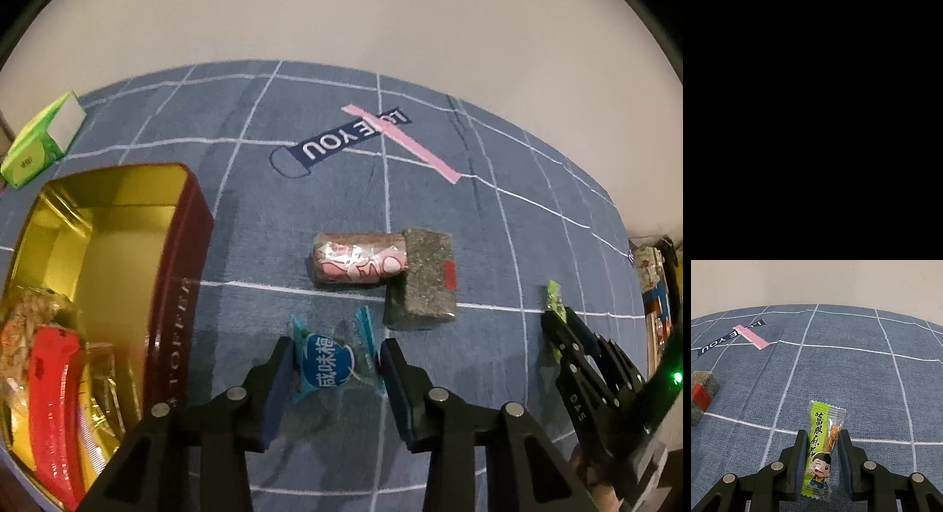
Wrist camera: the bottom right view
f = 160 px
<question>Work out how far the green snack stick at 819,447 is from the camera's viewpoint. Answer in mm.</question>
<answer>I'd say 104 mm.</answer>
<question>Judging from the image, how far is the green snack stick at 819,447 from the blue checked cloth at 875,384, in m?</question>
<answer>About 0.095 m, straight-line.</answer>
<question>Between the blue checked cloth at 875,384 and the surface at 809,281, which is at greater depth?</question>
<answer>The surface at 809,281 sits farther back.</answer>
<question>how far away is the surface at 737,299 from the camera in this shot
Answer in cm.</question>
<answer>Roughly 33.8 cm from the viewpoint.</answer>
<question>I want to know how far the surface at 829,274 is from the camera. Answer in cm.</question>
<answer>That's 27.7 cm.</answer>
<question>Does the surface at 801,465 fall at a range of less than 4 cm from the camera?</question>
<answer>no</answer>
